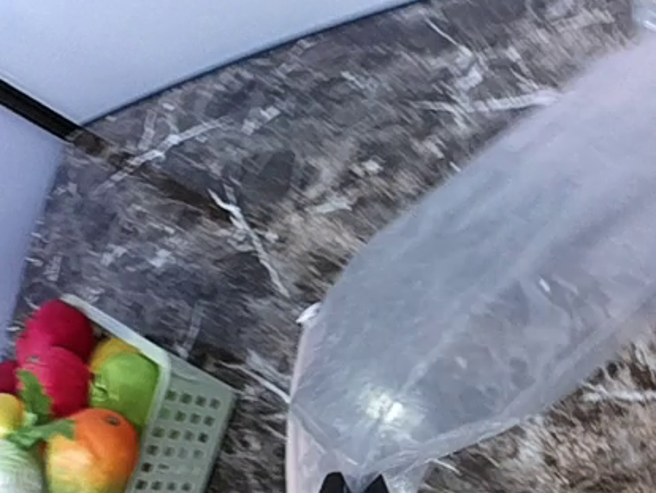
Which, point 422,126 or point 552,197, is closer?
point 552,197

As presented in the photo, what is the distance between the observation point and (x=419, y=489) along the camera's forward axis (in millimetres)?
317

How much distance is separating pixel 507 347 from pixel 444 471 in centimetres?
8.6

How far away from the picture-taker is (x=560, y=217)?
322 mm

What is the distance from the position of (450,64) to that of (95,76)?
567 mm

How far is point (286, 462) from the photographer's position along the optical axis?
382 millimetres

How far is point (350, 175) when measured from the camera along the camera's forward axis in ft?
1.45

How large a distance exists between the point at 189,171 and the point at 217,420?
0.942 ft

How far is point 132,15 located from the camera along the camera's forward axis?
0.60 meters

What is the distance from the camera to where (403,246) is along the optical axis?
38.8cm

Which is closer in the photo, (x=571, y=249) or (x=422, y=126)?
(x=571, y=249)

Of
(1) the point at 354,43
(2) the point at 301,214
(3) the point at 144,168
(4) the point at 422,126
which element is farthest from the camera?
(3) the point at 144,168

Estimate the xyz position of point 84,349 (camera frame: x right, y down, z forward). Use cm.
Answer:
(-21.3, 9.1, 43.9)

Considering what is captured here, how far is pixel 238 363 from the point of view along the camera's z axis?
0.44m

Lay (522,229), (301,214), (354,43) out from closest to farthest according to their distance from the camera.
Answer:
(522,229)
(301,214)
(354,43)

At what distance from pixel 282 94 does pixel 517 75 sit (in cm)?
24.8

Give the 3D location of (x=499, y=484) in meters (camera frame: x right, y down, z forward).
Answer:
(0.100, 0.141, 0.289)

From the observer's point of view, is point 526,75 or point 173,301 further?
point 173,301

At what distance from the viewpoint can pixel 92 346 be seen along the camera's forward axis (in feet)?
1.48

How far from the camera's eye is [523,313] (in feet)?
1.04

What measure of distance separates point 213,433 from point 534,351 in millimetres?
256

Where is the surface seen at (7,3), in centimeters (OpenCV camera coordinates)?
(-43.8, -31.8, 59.4)

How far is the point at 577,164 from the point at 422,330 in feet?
0.49
